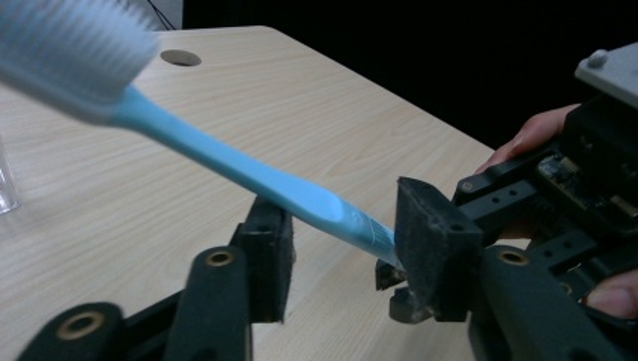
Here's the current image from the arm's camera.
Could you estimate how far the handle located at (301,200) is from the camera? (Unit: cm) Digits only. 8.4
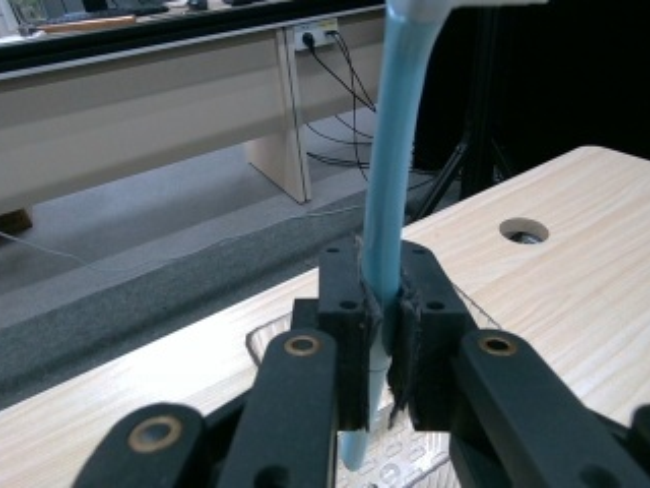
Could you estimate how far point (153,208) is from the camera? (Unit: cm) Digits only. 195.0
